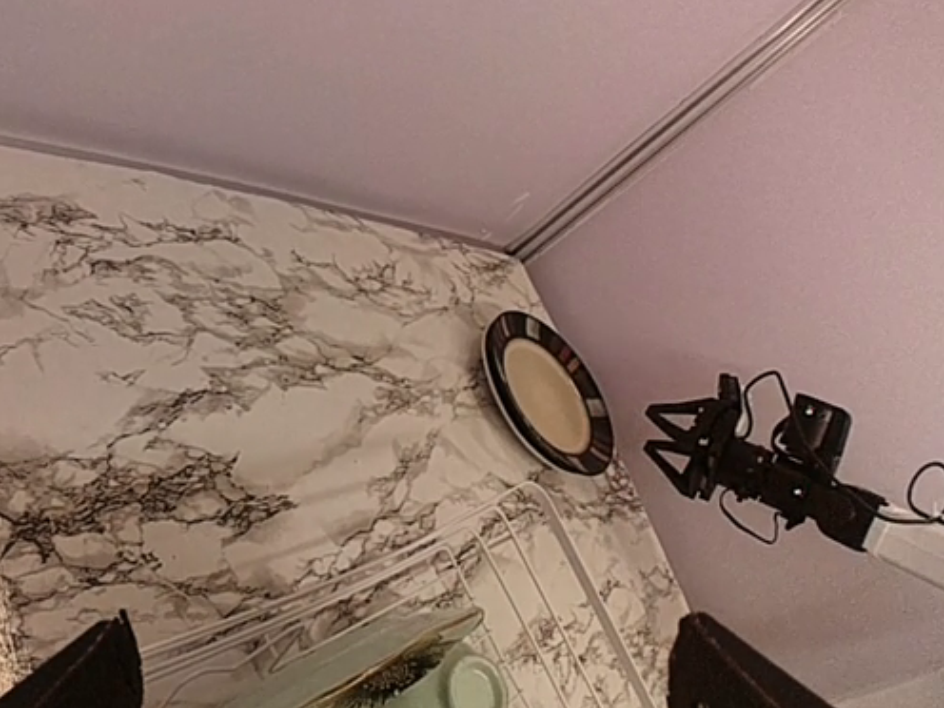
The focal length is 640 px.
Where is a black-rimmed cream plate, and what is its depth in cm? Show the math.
Position in the image: (543, 387)
Endpoints: (495, 318), (599, 473)
Size in pixels = sqrt((599 - 495)^2 + (473 - 318)^2) = 187 px
Physical size ≈ 21.7 cm
Distance from the camera = focal length * physical size / size in pixels = 640 * 21.7 / 187 = 74.3 cm
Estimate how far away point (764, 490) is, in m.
0.592
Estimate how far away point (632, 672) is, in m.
0.598
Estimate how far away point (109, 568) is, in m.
0.337
